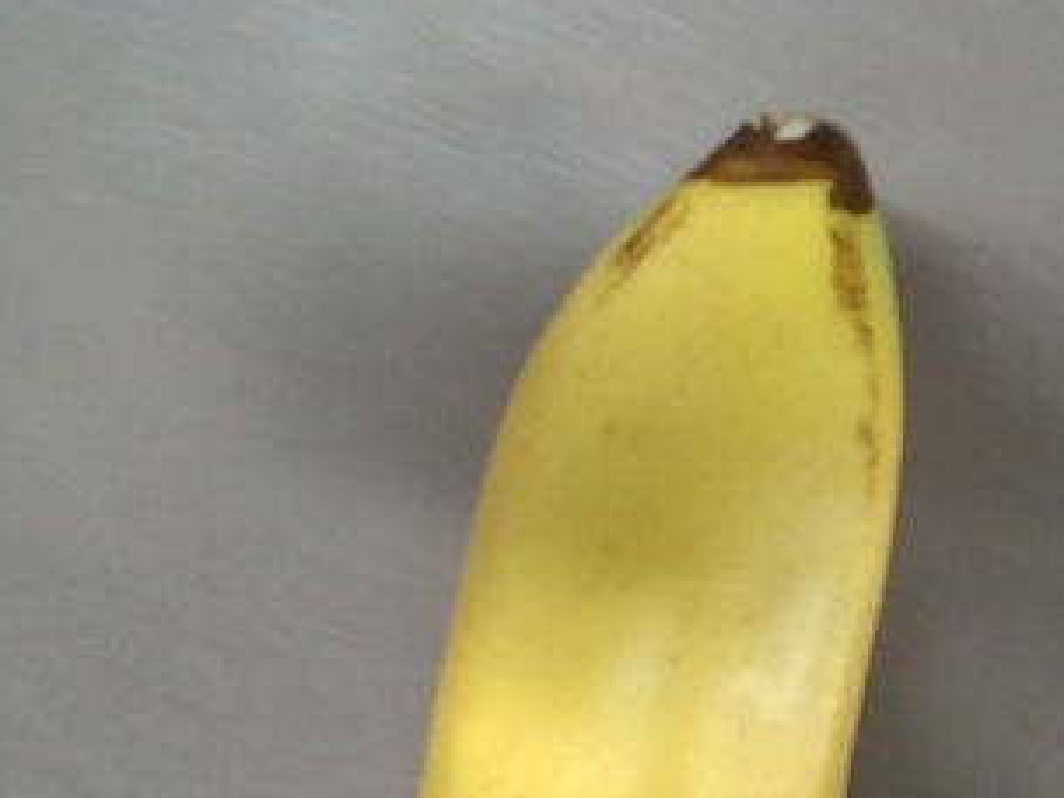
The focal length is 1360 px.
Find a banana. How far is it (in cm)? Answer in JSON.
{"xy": [659, 652], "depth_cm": 10.3}
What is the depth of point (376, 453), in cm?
16.8
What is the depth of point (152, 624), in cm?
17.5
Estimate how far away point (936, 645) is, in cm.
16.9
